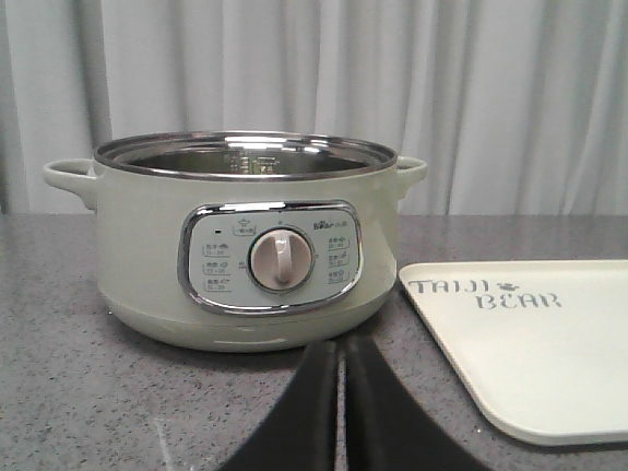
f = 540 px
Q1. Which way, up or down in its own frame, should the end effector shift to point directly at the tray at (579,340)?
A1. Move down.

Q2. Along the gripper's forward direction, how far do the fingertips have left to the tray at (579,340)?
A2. 26.2 cm forward.

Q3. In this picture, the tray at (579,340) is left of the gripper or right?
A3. Looks like right.

